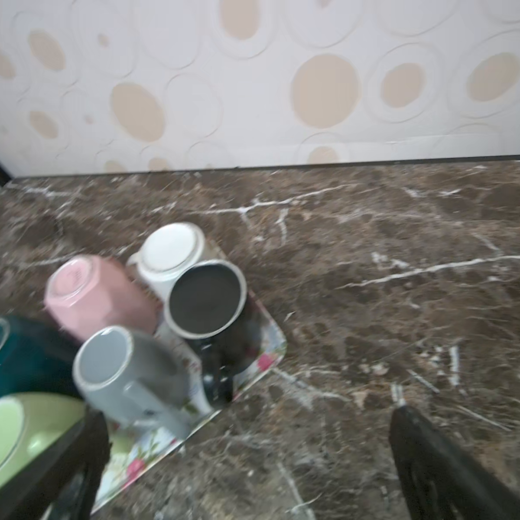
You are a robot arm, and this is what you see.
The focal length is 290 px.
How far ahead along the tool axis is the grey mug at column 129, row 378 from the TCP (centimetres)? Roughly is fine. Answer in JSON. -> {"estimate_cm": 11}
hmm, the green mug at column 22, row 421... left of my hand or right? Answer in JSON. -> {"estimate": "left"}
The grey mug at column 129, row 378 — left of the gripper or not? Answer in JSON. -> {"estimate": true}
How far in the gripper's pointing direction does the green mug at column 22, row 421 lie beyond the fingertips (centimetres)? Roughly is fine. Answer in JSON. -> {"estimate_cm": 9}
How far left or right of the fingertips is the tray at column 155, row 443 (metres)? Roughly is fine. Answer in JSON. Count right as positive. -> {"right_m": -0.10}
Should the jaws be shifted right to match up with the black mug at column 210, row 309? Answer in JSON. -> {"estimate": false}
